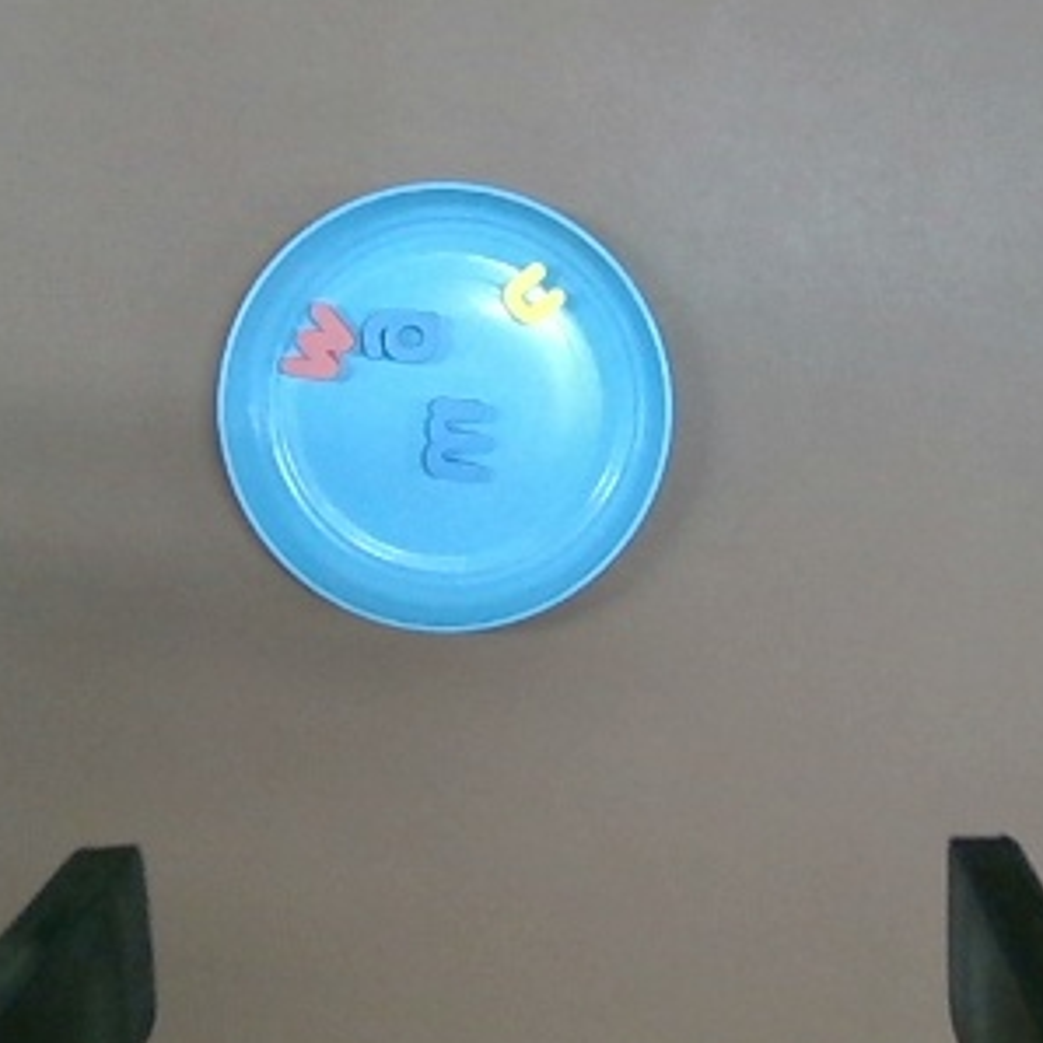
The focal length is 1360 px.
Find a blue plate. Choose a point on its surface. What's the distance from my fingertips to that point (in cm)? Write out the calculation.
Where the fingertips would meet: pixel (552, 859), depth ≈ 16.4 cm
Blue plate: pixel (442, 362), depth ≈ 61.0 cm
Forward = object depth − fingertip depth = 61.0 − 16.4 = 44.6 cm
Right of the fingertips ≈ -7.8 cm
Down from the fingertips ≈ -6.1 cm
Total distance = √(forward² + right² + down²) = √(44.6² + (-7.8)² + (-6.1)²) = 45.7 cm
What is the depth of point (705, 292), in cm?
61.7
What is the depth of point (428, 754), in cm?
62.4
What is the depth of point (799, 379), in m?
0.620
